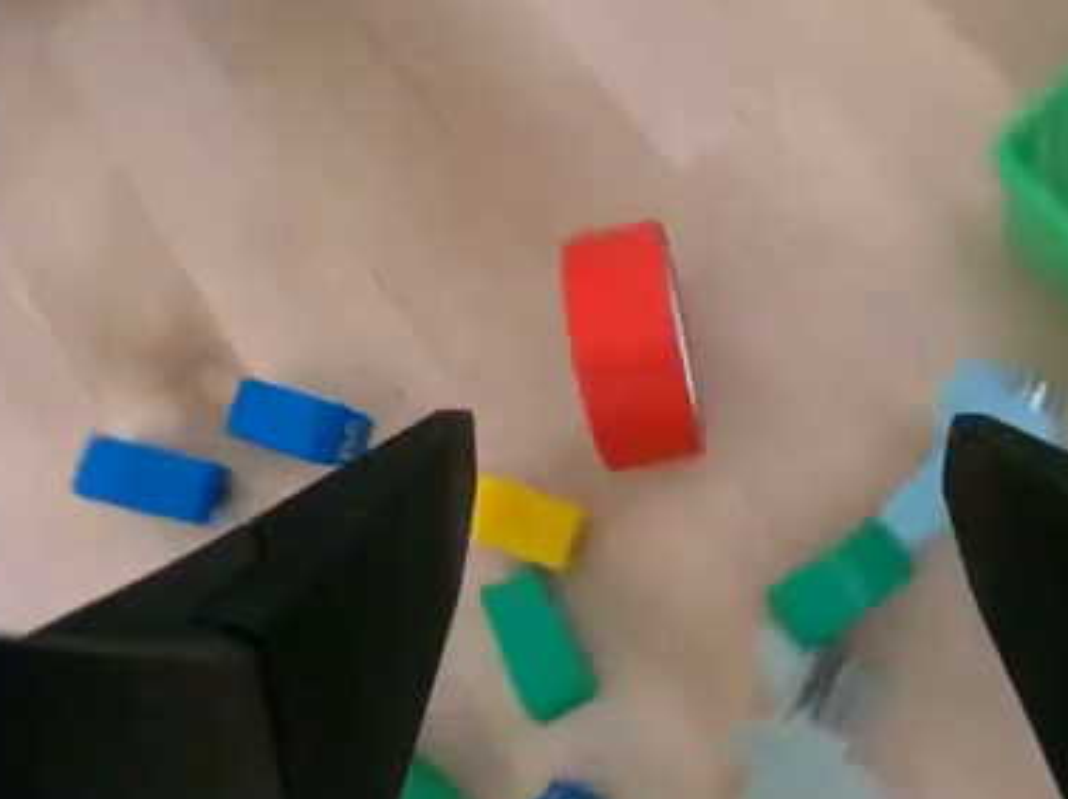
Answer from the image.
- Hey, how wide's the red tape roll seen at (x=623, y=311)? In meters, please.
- Around 0.026 meters, I'd say.
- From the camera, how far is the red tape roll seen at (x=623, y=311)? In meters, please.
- It's about 0.210 meters away.
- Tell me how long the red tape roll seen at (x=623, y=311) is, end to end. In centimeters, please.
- 5.7 centimeters.
